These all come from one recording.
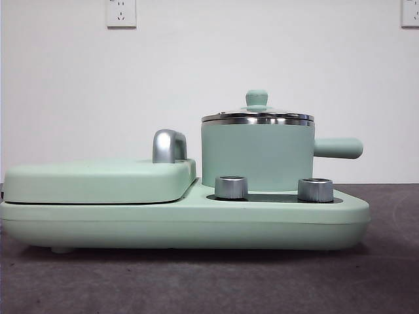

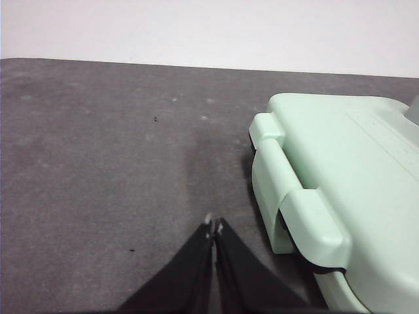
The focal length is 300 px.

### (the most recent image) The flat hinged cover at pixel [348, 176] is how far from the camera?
21.2 centimeters

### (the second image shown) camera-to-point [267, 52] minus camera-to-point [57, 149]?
33.0 centimeters

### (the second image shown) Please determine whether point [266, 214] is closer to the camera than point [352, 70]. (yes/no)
Yes

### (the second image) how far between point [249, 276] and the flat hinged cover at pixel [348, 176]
16.0 centimeters

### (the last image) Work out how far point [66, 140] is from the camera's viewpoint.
38.0 centimeters

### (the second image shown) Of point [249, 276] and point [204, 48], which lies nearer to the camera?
Point [249, 276]

